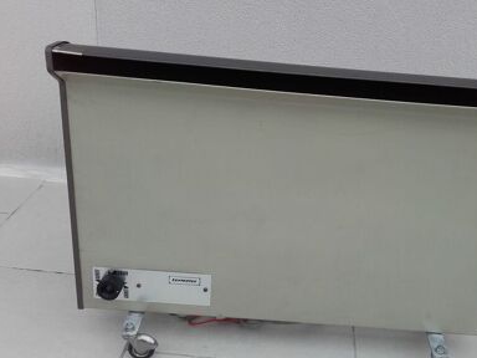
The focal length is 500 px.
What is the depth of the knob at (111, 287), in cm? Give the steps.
Edge pixels: (110, 269), (110, 300)
Physical size ≈ 5.4 cm
Apparent size = 300 − 269 = 31 px
Distance = focal length × physical size ÷ apparent size = 500 × 5.4 ÷ 31 = 87.1 cm
